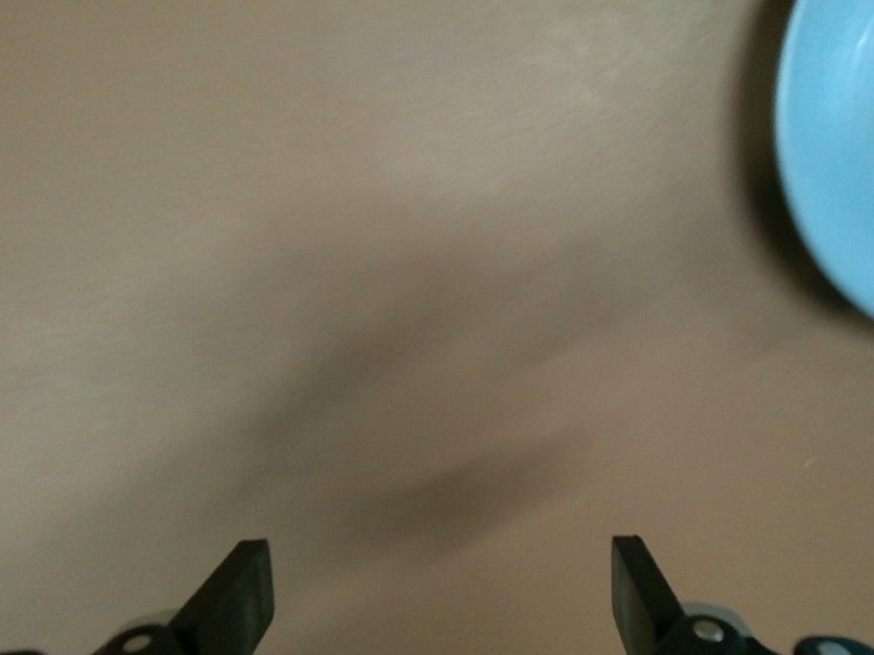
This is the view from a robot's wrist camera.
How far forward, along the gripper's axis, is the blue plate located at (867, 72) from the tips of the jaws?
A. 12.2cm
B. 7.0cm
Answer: B
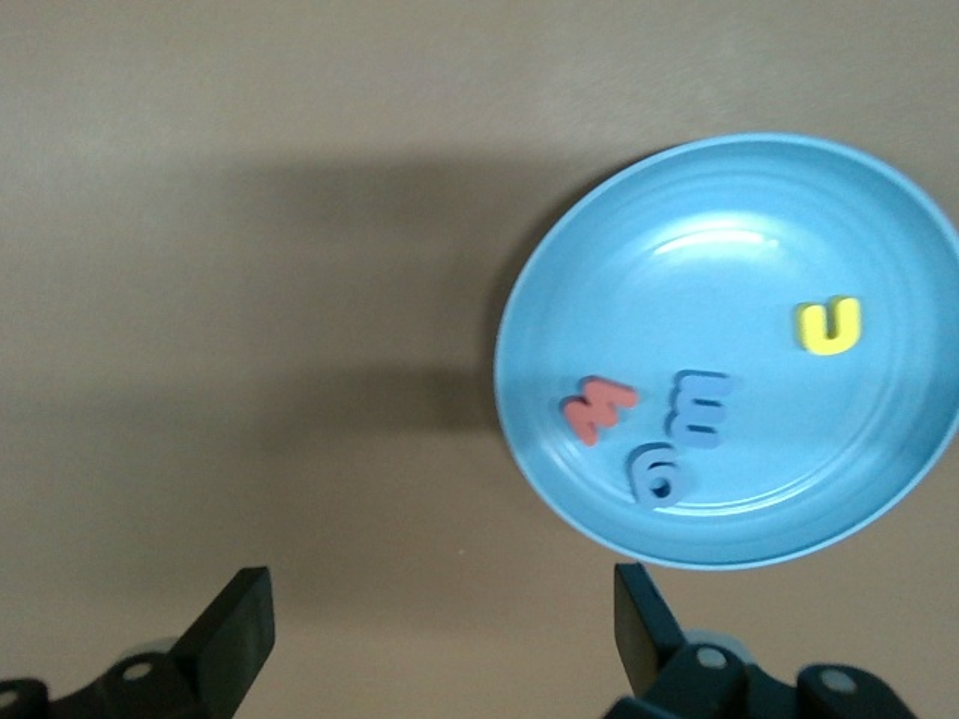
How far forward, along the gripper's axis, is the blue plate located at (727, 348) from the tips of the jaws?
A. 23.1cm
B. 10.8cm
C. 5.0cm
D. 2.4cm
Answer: B
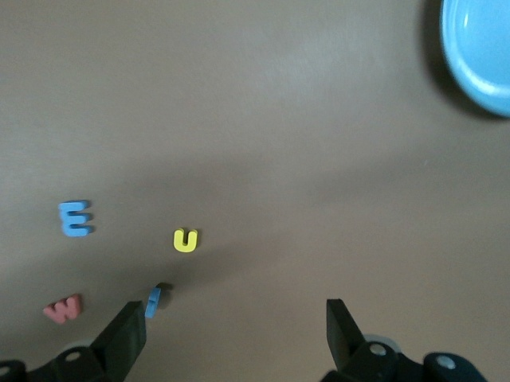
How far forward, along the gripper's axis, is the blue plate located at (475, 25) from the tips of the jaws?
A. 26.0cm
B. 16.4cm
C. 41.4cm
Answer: B
